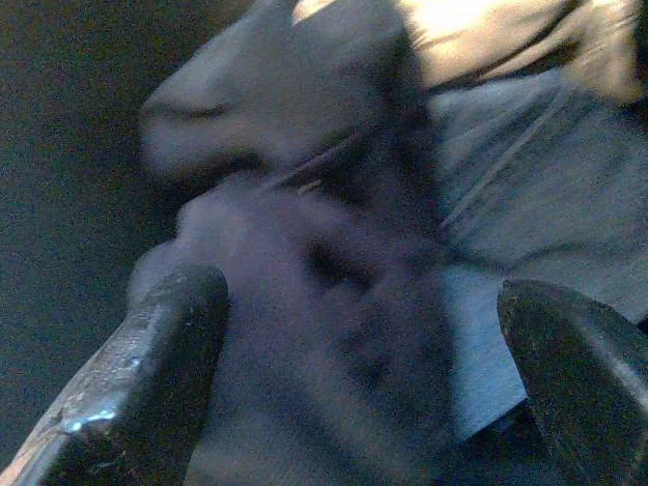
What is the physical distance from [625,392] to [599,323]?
1.3 centimetres

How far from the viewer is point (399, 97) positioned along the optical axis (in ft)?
0.641

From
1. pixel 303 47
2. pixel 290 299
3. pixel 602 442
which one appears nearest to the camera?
pixel 602 442

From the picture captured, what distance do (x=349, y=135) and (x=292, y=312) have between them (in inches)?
3.61

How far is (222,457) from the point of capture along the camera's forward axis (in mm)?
86

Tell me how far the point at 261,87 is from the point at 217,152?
1.39 inches

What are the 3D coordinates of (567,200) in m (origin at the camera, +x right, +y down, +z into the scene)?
(0.126, -0.022, 0.217)

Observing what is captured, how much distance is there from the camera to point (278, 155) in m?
0.169

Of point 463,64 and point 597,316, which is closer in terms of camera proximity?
point 597,316

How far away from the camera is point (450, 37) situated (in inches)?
7.98

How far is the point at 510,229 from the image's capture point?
228mm

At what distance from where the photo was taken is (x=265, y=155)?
0.566 feet

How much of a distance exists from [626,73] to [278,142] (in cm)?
16.8

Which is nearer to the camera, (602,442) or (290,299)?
(602,442)

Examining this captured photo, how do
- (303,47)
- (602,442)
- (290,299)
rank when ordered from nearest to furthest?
(602,442)
(290,299)
(303,47)

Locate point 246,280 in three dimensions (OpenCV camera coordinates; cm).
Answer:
(-2.0, 0.9, 10.7)

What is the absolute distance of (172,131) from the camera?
0.634ft

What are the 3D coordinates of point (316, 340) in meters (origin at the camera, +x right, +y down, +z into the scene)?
(-0.002, 0.023, 0.099)

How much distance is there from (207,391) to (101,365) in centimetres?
2.8

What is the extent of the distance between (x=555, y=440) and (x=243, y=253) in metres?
0.083

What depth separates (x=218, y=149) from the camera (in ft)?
0.601

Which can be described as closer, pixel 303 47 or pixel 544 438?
pixel 544 438

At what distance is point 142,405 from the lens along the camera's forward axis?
60mm
